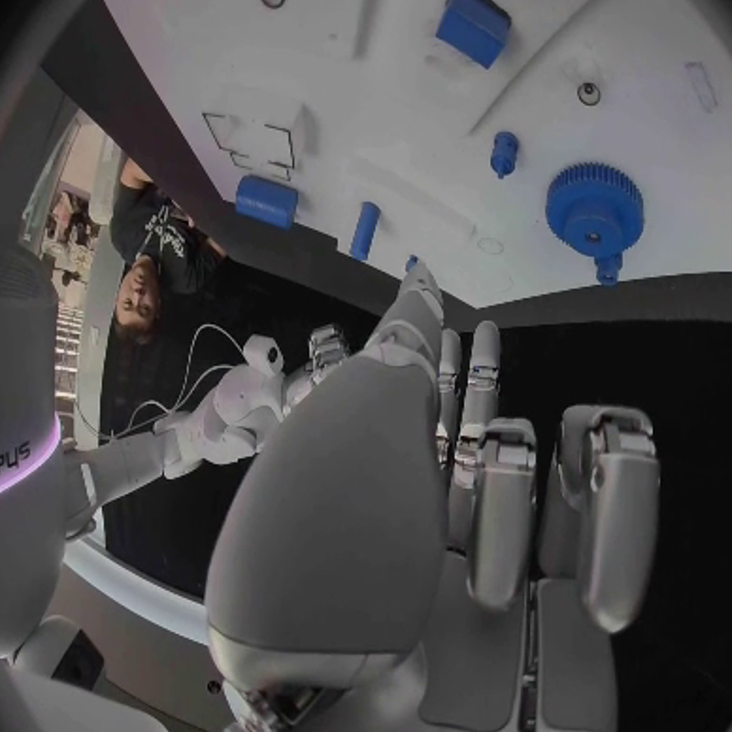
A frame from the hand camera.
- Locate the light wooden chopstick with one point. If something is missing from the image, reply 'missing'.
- missing
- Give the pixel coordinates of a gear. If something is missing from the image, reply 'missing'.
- x=589, y=206
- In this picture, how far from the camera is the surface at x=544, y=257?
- around 186 millimeters
